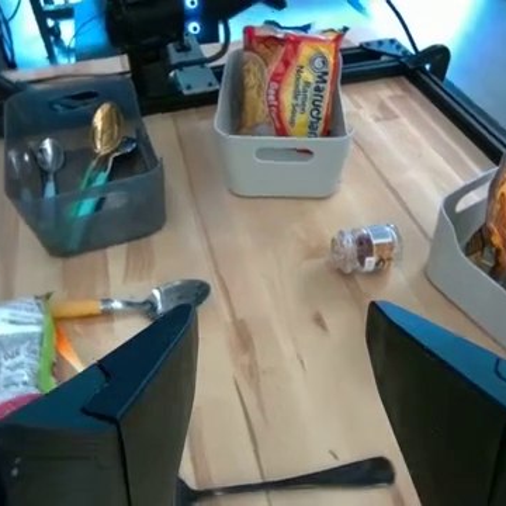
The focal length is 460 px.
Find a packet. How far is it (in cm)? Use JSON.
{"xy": [290, 78], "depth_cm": 49.4}
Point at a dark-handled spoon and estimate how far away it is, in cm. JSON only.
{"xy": [366, 472], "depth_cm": 30.8}
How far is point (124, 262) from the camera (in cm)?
43.9
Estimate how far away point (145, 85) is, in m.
0.58
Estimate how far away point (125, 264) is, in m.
0.44
